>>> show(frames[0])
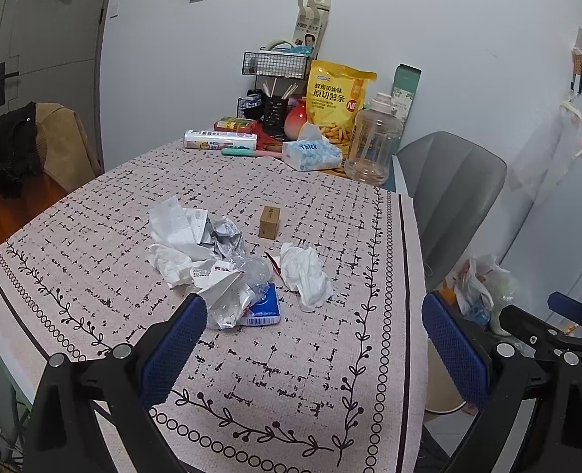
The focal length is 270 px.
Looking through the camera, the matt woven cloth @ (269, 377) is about 237 millimetres away.
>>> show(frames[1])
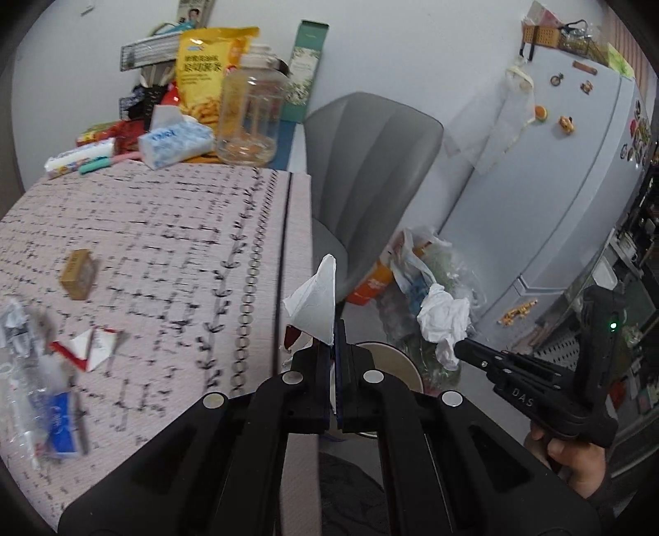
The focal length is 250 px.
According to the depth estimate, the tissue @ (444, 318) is 234 millimetres from the camera.
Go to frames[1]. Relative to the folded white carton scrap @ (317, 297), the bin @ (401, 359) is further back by 474 millimetres.
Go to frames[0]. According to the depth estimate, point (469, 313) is 946 millimetres from the camera.
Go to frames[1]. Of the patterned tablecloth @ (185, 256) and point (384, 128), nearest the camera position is the patterned tablecloth @ (185, 256).
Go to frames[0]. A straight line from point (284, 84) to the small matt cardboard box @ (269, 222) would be 728 millimetres long.
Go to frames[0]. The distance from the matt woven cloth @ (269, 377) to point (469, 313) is 1077 millimetres.
